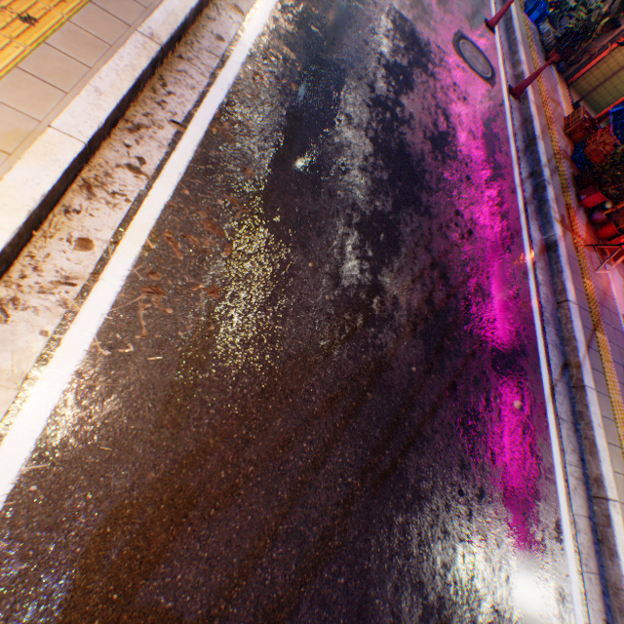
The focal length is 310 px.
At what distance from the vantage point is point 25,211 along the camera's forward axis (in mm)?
1936

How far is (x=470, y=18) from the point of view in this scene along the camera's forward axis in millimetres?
8039

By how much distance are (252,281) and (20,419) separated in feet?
5.66

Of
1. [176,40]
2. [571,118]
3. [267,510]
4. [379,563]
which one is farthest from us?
[571,118]

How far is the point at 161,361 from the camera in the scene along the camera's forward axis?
2203 millimetres

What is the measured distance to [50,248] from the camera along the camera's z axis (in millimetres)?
2100

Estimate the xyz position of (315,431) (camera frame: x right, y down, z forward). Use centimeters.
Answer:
(3, 98, 256)

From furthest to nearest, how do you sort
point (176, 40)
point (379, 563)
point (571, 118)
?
point (571, 118), point (176, 40), point (379, 563)

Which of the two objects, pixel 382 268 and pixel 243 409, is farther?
pixel 382 268

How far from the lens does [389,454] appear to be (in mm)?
2805

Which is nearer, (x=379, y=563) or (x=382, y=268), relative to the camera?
(x=379, y=563)

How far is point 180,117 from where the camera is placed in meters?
2.93

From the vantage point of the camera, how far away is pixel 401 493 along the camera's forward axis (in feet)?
8.96

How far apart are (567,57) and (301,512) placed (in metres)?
13.9

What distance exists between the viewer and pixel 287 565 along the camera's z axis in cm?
215

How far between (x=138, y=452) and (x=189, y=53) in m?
3.79

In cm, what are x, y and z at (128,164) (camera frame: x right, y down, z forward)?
(-150, -120, 254)

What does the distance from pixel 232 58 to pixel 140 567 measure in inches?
184

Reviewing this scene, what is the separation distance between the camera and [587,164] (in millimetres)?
7770

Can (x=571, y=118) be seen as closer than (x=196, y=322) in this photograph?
No

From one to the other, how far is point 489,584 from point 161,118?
519 cm

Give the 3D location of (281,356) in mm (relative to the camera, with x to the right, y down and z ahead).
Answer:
(-259, 374, 2633)

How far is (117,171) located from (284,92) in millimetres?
2318
